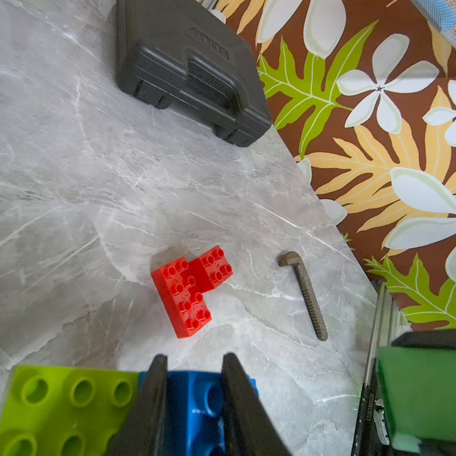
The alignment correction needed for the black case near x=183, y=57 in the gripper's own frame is 1 centimeter left and 12 centimeters up.
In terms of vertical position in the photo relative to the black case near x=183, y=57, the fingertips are further down.
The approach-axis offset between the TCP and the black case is 29 centimeters.
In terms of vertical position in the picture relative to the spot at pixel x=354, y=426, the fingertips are further up.
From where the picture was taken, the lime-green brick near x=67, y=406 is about 8 centimeters away.
